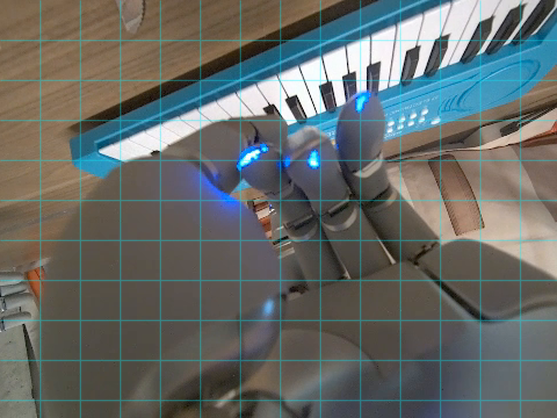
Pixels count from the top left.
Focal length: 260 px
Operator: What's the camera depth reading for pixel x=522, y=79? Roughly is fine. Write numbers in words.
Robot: twenty-three centimetres
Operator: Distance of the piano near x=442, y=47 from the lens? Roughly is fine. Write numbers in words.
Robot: eighteen centimetres
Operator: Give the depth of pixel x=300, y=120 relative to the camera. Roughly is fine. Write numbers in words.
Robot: twenty-four centimetres
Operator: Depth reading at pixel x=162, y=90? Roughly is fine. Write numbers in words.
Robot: twenty-two centimetres
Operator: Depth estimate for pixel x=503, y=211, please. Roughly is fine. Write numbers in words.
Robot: forty-six centimetres
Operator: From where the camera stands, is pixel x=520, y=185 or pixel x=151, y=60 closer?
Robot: pixel x=151, y=60
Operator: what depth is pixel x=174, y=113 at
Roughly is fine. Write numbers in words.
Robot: twenty-one centimetres
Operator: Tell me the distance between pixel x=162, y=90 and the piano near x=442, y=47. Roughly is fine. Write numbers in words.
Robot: twenty-two centimetres
